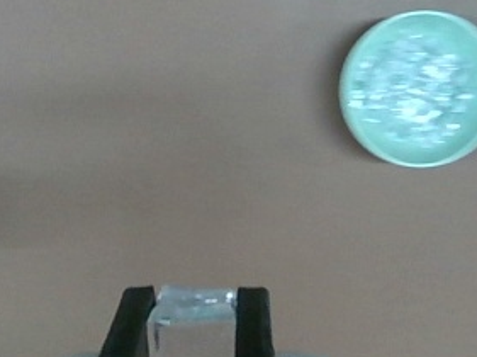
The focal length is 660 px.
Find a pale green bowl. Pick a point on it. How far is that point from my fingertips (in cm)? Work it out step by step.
Where the fingertips would meet: pixel (194, 323), depth ≈ 16.4 cm
Pale green bowl: pixel (459, 38), depth ≈ 57.3 cm
Ahead = object depth − fingertip depth = 57.3 − 16.4 = 40.9 cm
Right of the fingertips ≈ 20.4 cm
Down from the fingertips ≈ -10.0 cm
Total distance = √(ahead² + right² + down²) = √(40.9² + 20.4² + (-10.0)²) = 46.8 cm
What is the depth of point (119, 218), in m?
0.633
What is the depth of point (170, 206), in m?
0.631
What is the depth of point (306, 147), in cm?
62.0
